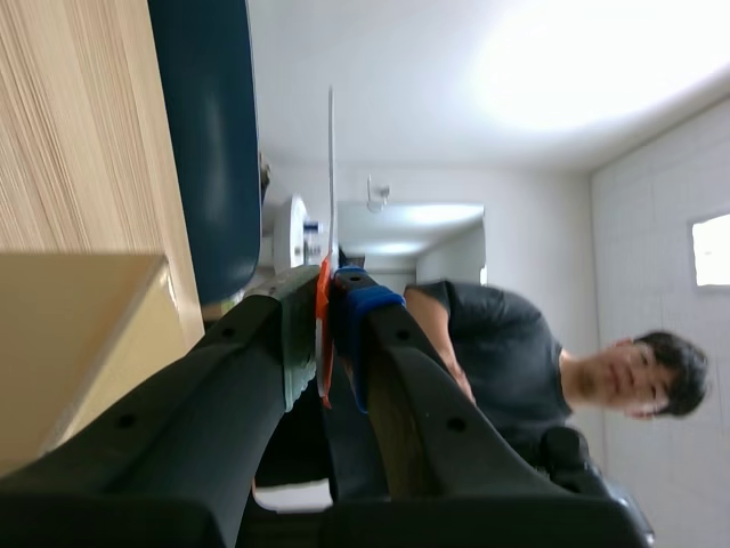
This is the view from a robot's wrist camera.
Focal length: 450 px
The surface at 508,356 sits 102 cm from the camera.
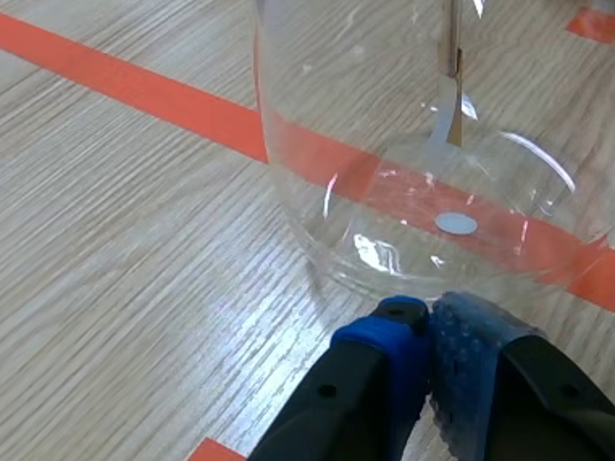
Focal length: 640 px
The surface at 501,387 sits 10 cm from the camera.
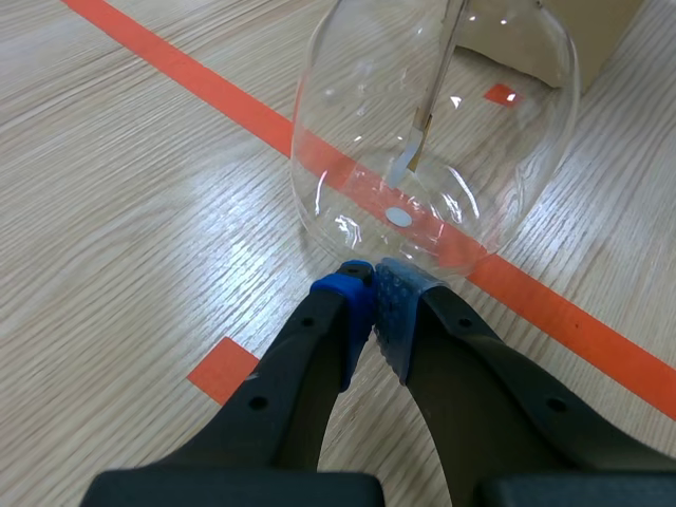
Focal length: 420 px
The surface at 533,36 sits 24 cm from the camera.
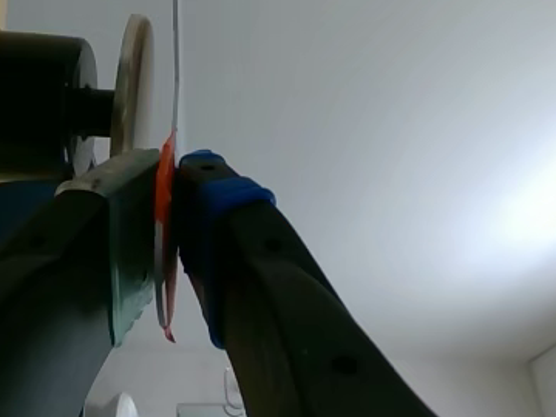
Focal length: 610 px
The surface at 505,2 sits 117 cm from the camera.
